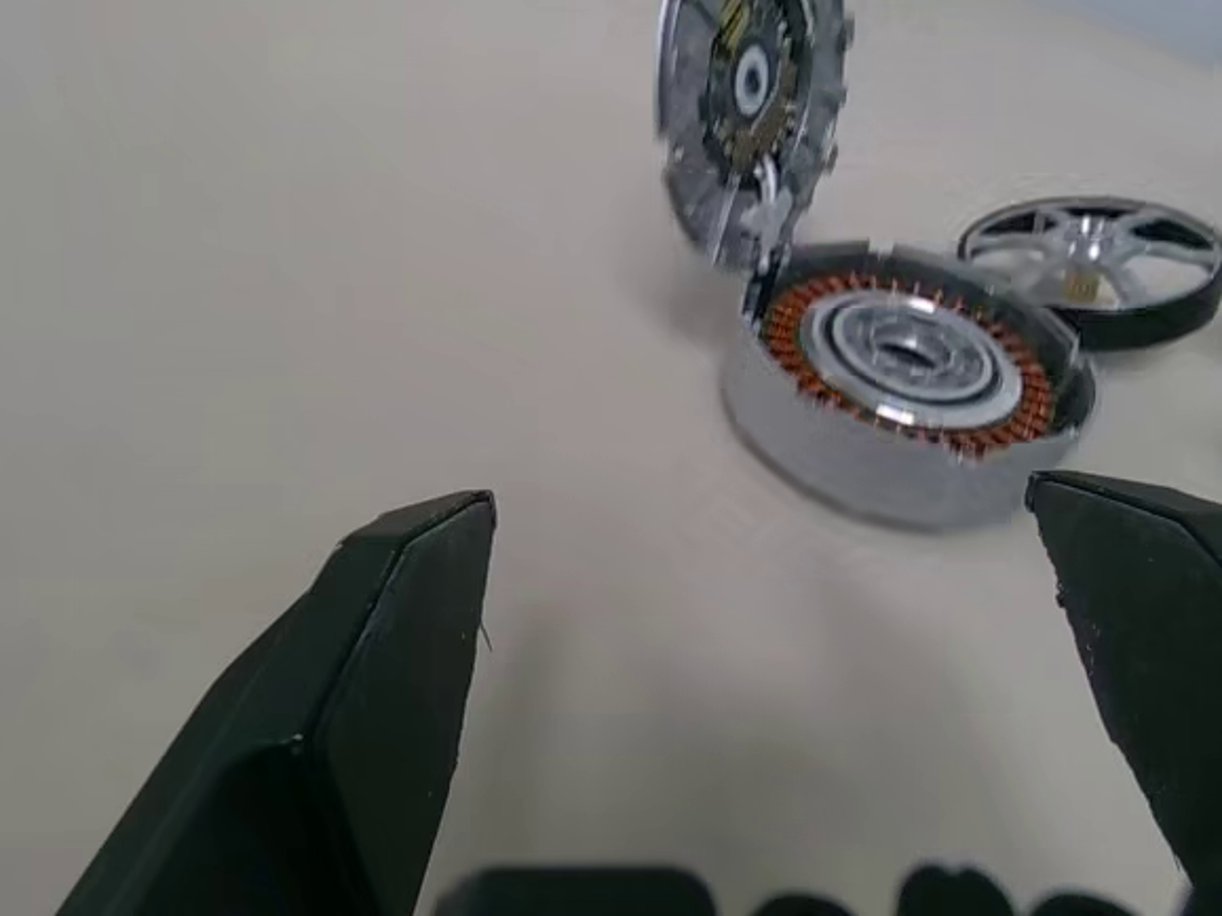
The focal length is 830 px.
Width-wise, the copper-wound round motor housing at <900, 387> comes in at 3.2 inches.
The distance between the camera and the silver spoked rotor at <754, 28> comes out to 7.8 inches.
